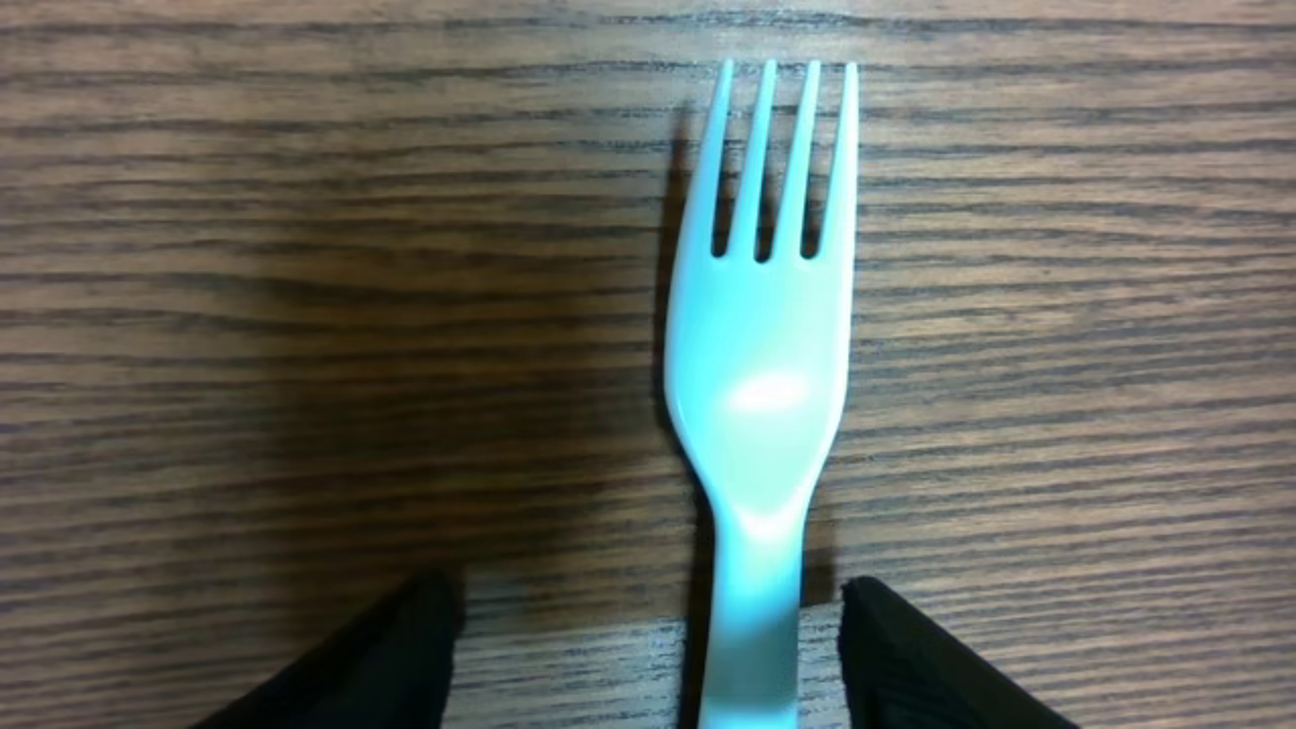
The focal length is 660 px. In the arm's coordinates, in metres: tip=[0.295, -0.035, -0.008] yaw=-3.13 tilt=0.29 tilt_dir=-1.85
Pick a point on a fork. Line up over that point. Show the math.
Fork: at (758, 314)
Spot straight below the gripper: (641, 586)
Offset right in the picture ≈ 0.014 m
Offset up in the picture ≈ 0.042 m
Picture right, in the arm's axes = (cos(yaw), sin(yaw)) = (cos(-3.13), sin(-3.13)) = (-1.000, -0.012)
Picture up, in the arm's axes = (-sin(yaw), cos(yaw)) = (0.012, -1.000)
Move = offset right × picture right + offset up × picture up = 0.014 × (-1.000, -0.012) + 0.042 × (0.012, -1.000) = (-0.013, -0.042) m
Goal = tip + move = (0.295, -0.035) + (-0.013, -0.042) = (0.282, -0.077) m
Length of the move = √((-0.013)² + (-0.042)²) = 0.044 m
Lined up to begin with (within 0.02 m)? 0.044 ≥ 0.02, so no
